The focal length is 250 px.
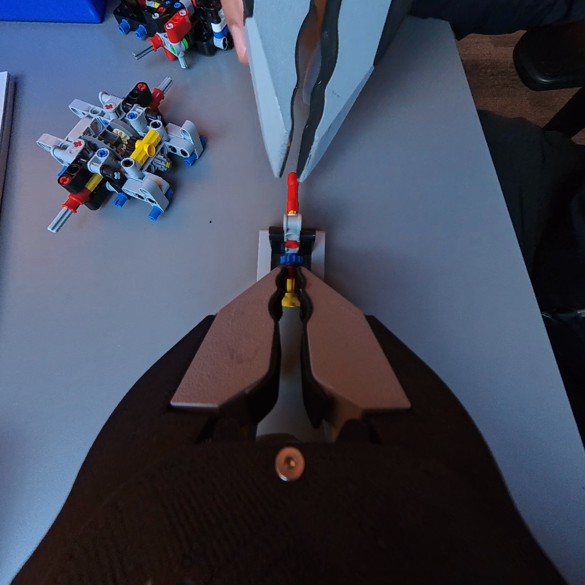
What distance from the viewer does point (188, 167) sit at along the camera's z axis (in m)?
0.175

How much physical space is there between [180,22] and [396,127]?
0.171 metres

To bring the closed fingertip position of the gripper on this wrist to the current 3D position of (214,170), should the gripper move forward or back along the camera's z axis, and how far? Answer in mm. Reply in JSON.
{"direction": "forward", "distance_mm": 22}

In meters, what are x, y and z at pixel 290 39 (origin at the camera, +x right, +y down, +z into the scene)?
(-0.001, -0.113, 0.109)

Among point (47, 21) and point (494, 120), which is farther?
point (494, 120)

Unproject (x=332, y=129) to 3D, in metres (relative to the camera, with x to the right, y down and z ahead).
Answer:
(0.022, -0.089, 0.134)

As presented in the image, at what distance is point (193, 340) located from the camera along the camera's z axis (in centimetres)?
8.4

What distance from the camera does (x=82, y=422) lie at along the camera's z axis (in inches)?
5.24

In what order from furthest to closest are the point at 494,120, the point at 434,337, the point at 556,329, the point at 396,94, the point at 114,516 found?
the point at 494,120 → the point at 556,329 → the point at 396,94 → the point at 434,337 → the point at 114,516

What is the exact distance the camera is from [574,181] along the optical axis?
28.7 cm

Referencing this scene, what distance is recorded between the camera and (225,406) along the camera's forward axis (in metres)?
0.064

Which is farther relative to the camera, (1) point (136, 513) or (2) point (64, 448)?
(2) point (64, 448)

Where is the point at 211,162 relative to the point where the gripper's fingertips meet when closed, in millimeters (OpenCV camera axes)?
(-58, -78, 24)

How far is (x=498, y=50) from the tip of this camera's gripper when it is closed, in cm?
179.9

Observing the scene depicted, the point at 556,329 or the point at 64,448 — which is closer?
the point at 64,448

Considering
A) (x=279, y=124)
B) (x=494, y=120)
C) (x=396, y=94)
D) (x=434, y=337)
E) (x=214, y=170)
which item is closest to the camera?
(x=279, y=124)

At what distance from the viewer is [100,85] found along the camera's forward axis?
0.623ft

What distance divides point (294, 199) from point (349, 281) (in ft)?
0.202

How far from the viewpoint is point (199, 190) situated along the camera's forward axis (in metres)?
0.170

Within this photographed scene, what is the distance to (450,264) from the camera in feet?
0.532

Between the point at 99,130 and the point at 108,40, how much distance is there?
4.16 inches

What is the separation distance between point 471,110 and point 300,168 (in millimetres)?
162

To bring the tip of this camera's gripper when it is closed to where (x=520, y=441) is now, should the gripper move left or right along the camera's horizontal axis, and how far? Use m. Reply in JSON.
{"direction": "right", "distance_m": 0.128}

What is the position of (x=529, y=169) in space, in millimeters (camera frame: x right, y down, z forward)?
(280, -145, 290)

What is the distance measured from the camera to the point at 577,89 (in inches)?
42.29

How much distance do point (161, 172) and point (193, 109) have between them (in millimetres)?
58

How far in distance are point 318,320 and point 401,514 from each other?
0.058m
